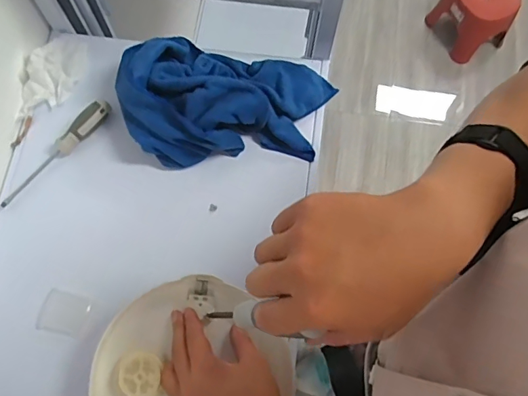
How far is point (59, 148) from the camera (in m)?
0.582
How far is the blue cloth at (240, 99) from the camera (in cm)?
57.4
